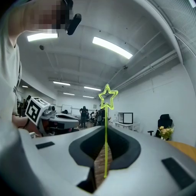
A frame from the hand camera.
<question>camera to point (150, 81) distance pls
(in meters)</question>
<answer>1.798 meters.</answer>
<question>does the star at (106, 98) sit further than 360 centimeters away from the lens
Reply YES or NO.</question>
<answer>YES.</answer>
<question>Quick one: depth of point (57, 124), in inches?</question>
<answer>6.8 inches.</answer>
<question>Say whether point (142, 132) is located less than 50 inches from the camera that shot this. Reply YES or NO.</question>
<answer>NO.</answer>
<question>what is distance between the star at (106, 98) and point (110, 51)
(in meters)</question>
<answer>4.402 meters.</answer>
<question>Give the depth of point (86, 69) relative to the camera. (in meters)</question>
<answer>3.482 meters.</answer>
